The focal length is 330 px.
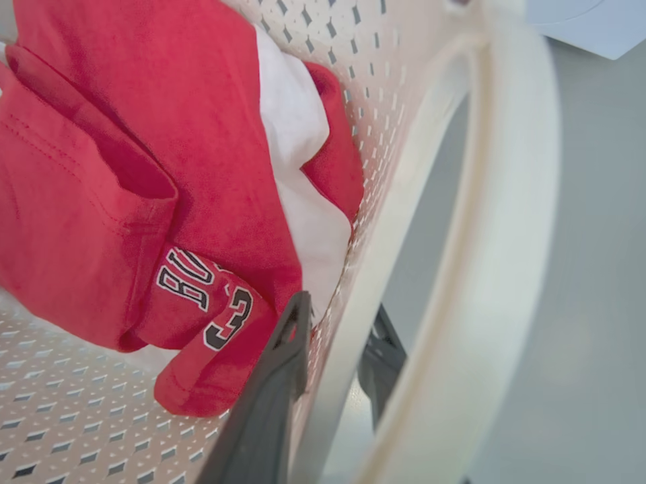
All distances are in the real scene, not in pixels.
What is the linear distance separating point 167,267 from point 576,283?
283 mm

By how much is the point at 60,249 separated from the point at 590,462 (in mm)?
360

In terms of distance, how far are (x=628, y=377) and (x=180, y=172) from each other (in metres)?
0.33

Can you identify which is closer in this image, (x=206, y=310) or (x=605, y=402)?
(x=206, y=310)

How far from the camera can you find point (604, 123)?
0.818 feet

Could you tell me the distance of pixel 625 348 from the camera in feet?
0.76

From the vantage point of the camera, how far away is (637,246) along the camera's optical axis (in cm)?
23.8

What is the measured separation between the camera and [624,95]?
247 millimetres

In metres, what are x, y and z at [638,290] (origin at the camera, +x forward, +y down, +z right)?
(0.235, 0.036, 0.238)

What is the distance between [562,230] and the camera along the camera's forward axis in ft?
0.82

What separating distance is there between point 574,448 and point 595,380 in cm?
5.4

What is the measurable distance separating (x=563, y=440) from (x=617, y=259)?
14.3cm

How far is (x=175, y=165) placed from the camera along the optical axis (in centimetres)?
14.2

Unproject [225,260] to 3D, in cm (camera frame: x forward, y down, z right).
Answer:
(14.8, 0.8, -4.3)

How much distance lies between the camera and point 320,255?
0.15m

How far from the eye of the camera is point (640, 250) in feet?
0.78

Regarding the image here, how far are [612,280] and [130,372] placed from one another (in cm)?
33.3

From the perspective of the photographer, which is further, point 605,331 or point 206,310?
point 605,331

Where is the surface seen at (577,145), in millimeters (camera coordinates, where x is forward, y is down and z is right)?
(252, -74, 196)

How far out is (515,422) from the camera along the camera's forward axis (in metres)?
0.23
